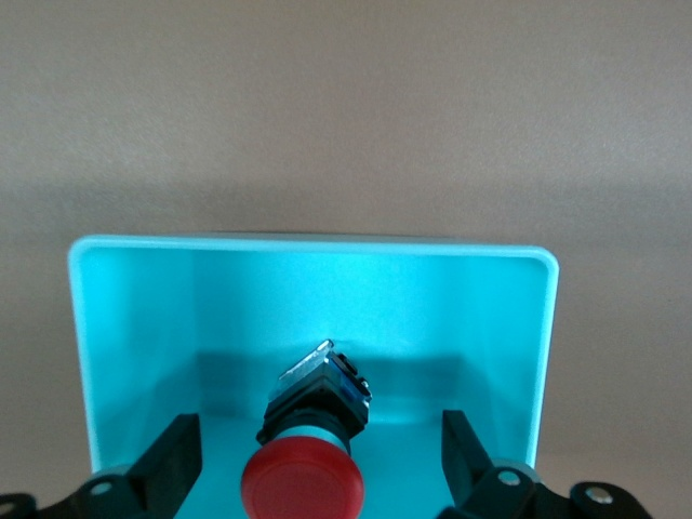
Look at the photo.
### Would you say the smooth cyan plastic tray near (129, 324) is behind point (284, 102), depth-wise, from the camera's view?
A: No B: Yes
A: No

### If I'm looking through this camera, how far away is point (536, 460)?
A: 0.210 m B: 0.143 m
A: 0.210 m

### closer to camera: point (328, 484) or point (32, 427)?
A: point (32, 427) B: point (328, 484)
B: point (328, 484)

